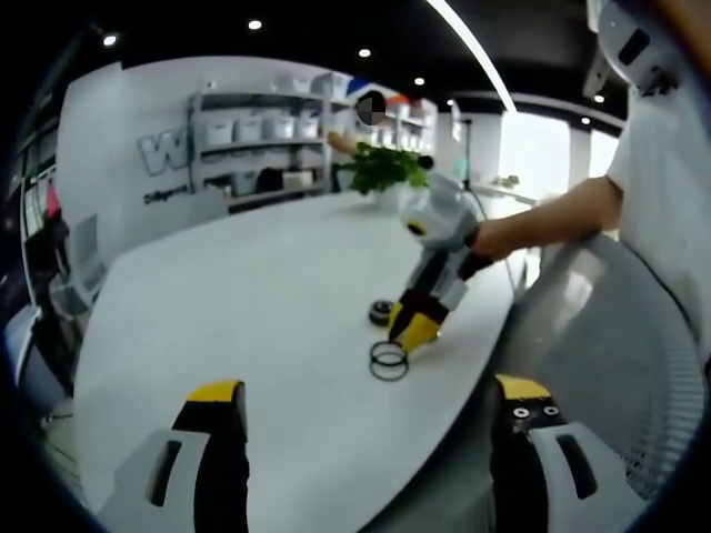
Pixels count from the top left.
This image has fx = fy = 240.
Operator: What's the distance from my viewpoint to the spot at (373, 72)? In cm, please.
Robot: Relative to the camera, the spot at (373, 72) sits at a depth of 287.6 cm.
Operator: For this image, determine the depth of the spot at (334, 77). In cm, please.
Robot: From where the picture was taken, the spot at (334, 77) is about 210.9 cm away.
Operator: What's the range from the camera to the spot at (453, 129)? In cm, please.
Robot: Relative to the camera, the spot at (453, 129) sits at a depth of 175.4 cm.
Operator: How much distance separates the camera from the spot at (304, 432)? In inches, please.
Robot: Measured from the camera, the spot at (304, 432) is 7.0 in away.
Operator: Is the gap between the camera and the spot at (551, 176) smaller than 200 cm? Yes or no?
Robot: No.
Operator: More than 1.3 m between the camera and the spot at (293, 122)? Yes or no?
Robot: Yes.
